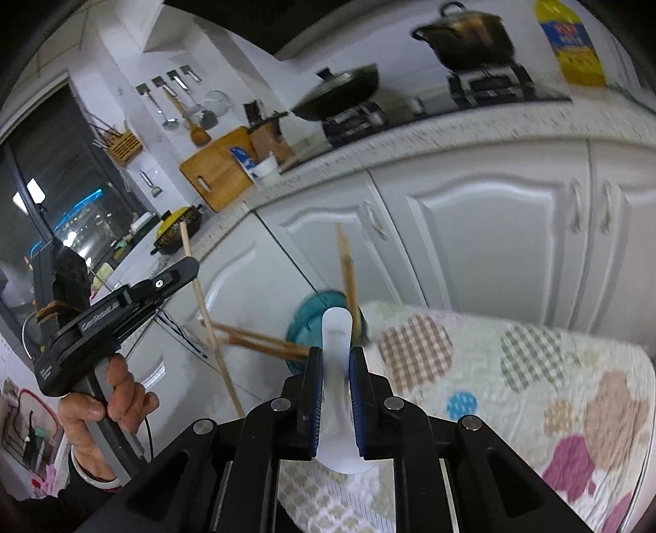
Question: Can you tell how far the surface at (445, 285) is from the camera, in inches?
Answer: About 24.1 in

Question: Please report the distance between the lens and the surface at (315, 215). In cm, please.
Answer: About 65.8 cm

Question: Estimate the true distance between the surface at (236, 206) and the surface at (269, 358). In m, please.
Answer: About 0.525 m

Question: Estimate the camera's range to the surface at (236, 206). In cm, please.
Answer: About 73.0 cm

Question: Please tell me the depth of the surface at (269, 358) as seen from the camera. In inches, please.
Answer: About 33.5 in

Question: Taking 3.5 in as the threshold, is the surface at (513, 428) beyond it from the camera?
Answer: Yes

